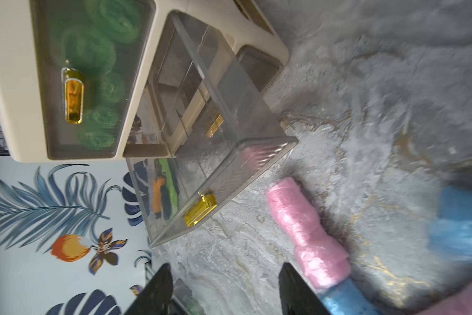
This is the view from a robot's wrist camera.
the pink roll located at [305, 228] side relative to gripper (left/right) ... right
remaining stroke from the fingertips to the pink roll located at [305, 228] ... 88 millimeters
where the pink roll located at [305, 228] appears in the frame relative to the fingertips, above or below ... above
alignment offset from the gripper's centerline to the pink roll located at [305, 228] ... right 78 millimeters and down 57 millimeters
